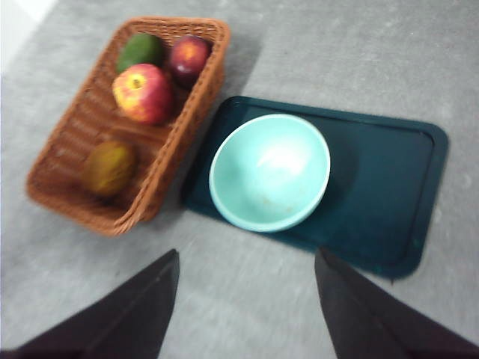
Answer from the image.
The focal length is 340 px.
Is it a mistake to think the basket at 92,121 is larger in real life than the red-yellow apple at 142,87?
(A) yes
(B) no
Answer: B
Would the basket at 92,121 slide through a gap that the red-yellow apple only barely fits through?
(A) no
(B) yes
Answer: A
If the green fruit at 144,48 swapped spots with whatever lies at the centre of the frame, would the green fruit at 144,48 head left or right?
(A) right
(B) left
Answer: A
